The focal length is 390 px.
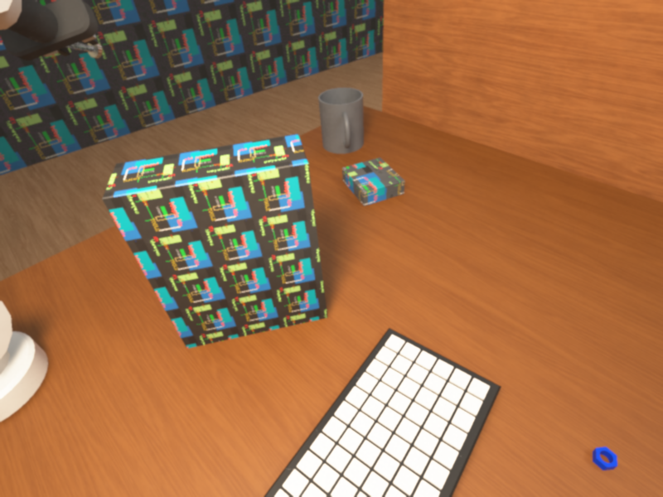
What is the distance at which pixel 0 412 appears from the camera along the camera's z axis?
15.97 inches

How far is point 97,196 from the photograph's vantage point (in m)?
2.494

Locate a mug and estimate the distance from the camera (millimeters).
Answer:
[341,119], 742 millimeters

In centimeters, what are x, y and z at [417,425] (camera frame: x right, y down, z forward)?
(8.1, 16.7, 36.8)

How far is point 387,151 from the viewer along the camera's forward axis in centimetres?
78.5

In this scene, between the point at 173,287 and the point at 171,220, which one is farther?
the point at 173,287

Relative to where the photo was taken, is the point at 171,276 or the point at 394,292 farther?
the point at 394,292

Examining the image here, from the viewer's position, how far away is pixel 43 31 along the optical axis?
49.1 centimetres

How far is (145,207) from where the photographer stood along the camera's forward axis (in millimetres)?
333

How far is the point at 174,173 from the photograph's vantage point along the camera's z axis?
34.1cm

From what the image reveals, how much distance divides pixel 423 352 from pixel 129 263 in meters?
0.447

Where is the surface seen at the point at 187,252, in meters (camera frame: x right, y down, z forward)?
(-0.138, 0.004, 0.373)

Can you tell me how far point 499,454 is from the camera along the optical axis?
1.171 ft

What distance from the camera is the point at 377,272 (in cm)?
53.7

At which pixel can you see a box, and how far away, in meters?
[225,236], 0.370 meters

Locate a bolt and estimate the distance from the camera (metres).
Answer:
(90,48), 0.603 metres

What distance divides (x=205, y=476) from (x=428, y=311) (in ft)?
0.978

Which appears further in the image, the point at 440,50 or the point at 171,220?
the point at 440,50

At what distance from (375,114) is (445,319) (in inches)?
23.66

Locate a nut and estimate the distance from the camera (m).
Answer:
(607, 455), 0.346 m

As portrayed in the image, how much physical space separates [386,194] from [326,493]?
0.452m
